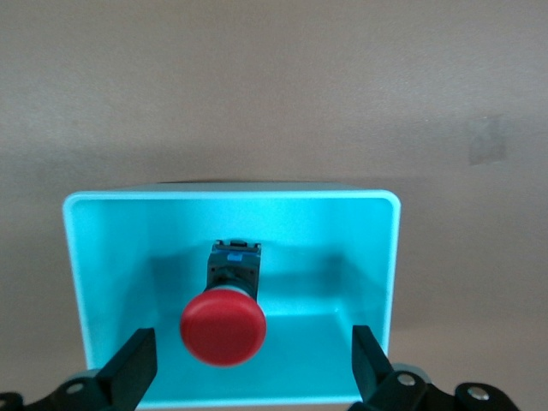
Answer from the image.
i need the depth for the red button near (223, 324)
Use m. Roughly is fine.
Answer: 0.15 metres
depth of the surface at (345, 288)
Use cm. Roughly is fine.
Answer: 22 centimetres
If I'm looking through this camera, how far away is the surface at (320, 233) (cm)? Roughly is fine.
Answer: 23 centimetres
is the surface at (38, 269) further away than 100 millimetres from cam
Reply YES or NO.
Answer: YES
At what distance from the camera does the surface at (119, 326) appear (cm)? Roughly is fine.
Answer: 18 centimetres
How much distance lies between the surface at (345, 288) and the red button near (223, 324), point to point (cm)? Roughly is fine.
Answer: 10 centimetres
